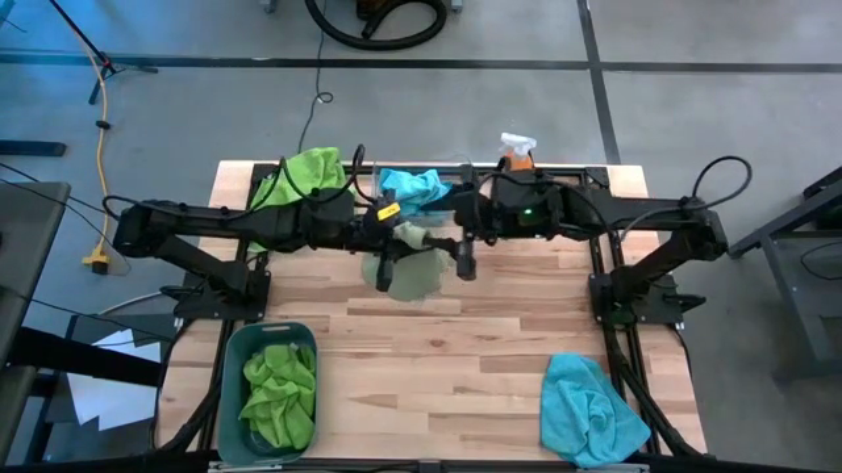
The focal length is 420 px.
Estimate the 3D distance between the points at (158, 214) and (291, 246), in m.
0.205
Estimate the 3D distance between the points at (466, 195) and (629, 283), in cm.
50.3
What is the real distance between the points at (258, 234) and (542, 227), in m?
0.438
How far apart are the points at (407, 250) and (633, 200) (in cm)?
36.7
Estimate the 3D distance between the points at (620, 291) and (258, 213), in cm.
74.2
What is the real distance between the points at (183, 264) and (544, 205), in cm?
66.5
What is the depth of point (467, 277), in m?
0.622
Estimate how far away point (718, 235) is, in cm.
66.6
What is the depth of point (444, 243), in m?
0.655
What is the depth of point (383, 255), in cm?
70.8
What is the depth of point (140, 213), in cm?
69.0
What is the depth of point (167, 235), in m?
0.665
